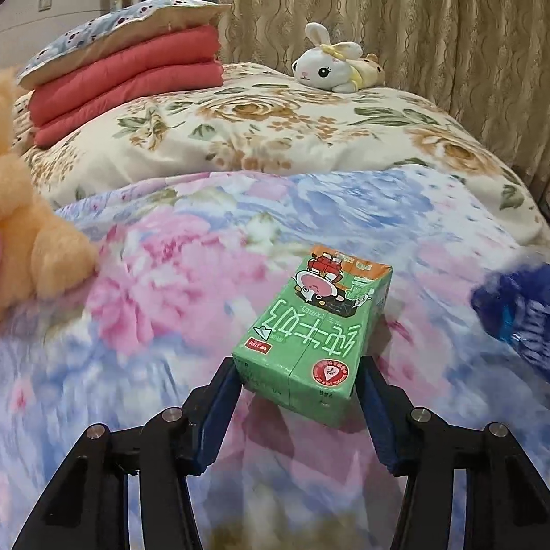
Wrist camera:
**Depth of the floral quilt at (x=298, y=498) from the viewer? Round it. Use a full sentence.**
The camera sees the floral quilt at (x=298, y=498) at a depth of 10 centimetres.

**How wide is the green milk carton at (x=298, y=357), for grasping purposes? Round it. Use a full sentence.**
A gripper closing on the green milk carton at (x=298, y=357) needs an opening of about 4 centimetres.

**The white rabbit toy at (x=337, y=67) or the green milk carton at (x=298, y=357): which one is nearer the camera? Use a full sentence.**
Comparing the white rabbit toy at (x=337, y=67) and the green milk carton at (x=298, y=357), the smaller distance from the camera belongs to the green milk carton.

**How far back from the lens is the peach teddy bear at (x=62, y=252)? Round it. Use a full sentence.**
The distance from the camera to the peach teddy bear at (x=62, y=252) is 14 centimetres.

